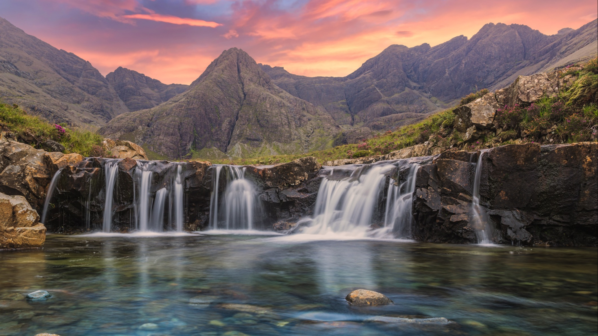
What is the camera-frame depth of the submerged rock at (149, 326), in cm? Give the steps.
Edges: (138, 327), (158, 327)
Physical size across the line of sight ≈ 30.7 cm
Size in pixels = 158 − 138 = 20 px
Focal length ≈ 320 px
Depth = focal length × physical size / size in pixels = 320 × 30.7 / 20 = 491.2 cm
